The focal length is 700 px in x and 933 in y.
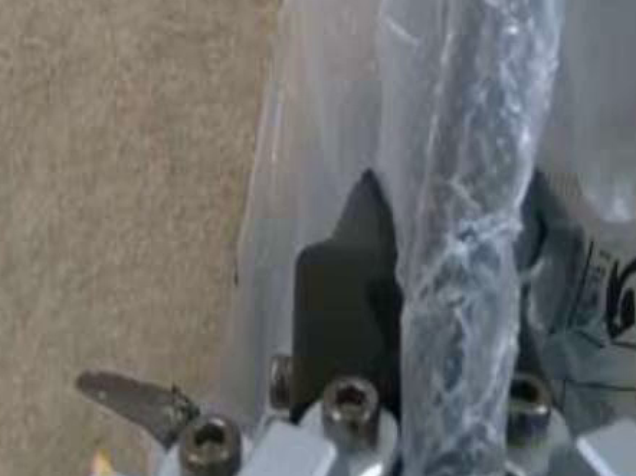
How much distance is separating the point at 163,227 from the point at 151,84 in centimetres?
6.1

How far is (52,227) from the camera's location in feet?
1.199

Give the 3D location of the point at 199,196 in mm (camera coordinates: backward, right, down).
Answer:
(-385, -64, -17)

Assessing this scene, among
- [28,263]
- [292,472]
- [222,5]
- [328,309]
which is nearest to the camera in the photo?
[292,472]

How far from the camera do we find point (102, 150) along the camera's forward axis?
0.378 m

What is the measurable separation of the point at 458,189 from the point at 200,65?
1.058 ft

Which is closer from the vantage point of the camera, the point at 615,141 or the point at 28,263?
the point at 615,141

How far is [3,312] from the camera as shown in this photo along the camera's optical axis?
0.353 metres

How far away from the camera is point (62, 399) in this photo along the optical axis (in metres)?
0.353

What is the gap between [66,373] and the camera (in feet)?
1.164

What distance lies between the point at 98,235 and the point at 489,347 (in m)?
0.308

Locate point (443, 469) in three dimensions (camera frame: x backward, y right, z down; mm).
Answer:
(-96, 17, 23)

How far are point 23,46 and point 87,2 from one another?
38 mm

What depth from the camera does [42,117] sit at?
0.374m

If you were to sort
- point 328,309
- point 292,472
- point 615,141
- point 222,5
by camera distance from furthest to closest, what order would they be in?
point 222,5 > point 615,141 > point 328,309 > point 292,472

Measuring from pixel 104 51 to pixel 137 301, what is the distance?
105mm

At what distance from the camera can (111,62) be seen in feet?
1.268

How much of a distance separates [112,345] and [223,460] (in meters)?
0.281

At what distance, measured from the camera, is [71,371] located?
356 millimetres

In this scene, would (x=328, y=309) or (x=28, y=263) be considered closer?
(x=328, y=309)

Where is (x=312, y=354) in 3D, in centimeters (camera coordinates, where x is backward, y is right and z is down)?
(-12.0, -0.1, 1.5)

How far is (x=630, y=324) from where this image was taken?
278mm
